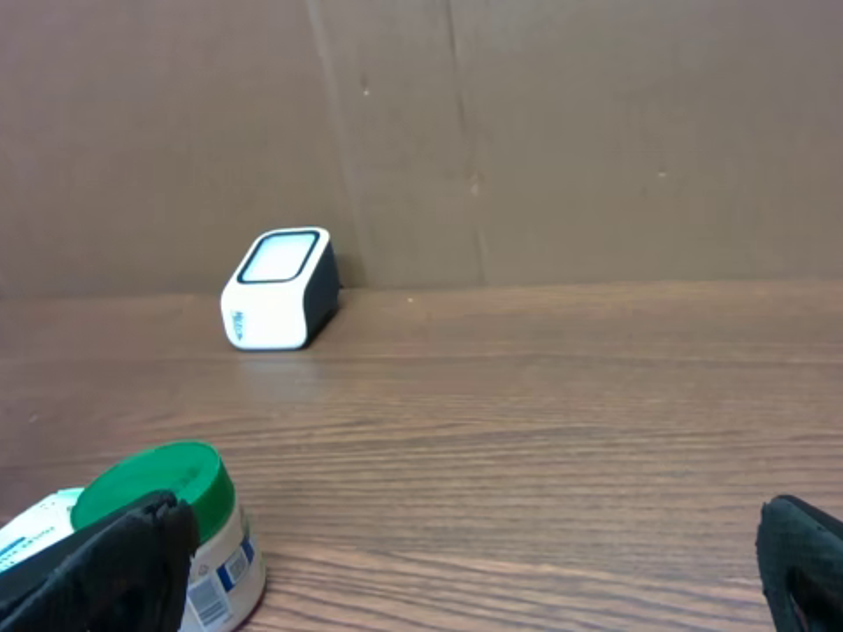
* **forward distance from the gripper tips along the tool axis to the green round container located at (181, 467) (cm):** 15
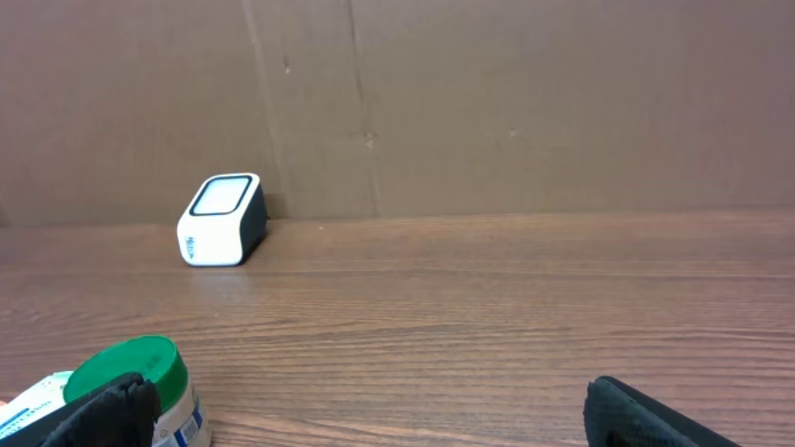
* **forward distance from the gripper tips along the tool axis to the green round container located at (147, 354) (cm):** 15
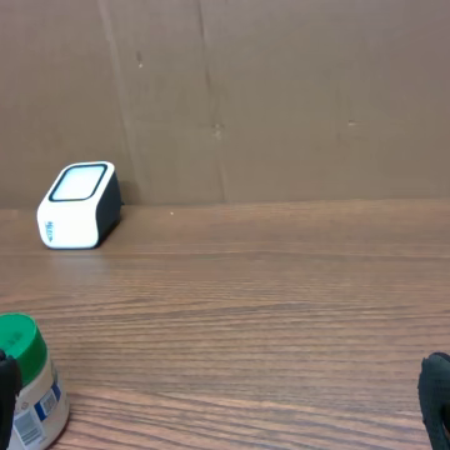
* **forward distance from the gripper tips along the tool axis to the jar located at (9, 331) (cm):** 15
